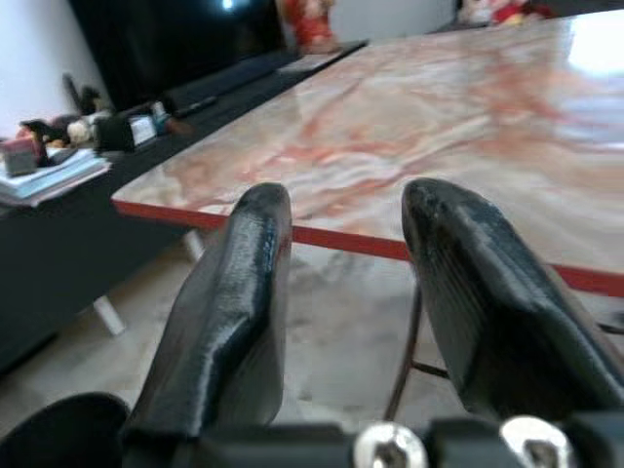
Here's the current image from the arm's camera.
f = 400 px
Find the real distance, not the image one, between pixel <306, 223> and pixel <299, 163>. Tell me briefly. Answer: roughly 128 millimeters
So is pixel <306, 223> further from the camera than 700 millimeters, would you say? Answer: no
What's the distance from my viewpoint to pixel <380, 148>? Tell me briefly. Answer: I'd say 394 millimeters.
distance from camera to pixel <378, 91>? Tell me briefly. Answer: I'd say 586 millimeters.
